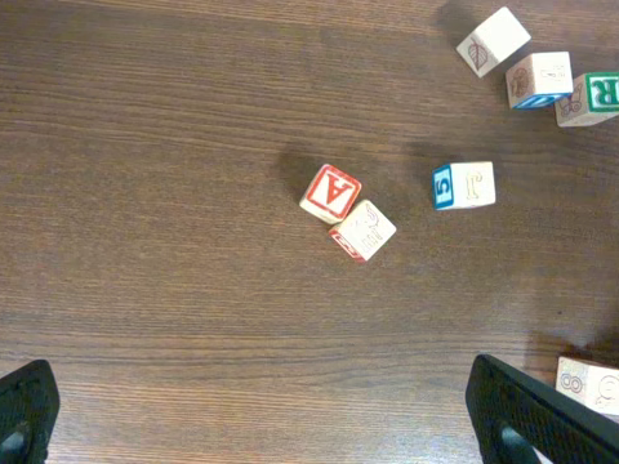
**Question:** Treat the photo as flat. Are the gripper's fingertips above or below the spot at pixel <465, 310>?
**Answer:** below

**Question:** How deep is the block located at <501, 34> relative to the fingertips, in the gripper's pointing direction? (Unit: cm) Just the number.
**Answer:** 26.5

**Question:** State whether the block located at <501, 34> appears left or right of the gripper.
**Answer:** right

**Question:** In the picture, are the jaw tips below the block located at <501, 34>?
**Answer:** yes

